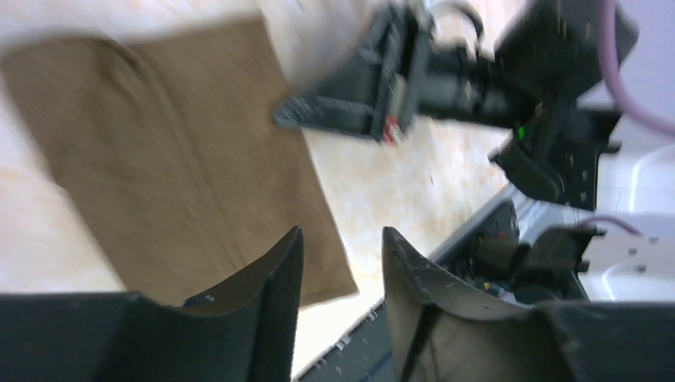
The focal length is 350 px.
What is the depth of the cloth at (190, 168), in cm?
24.9
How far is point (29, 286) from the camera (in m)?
0.21
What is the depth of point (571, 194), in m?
0.26
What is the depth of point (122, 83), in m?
0.22
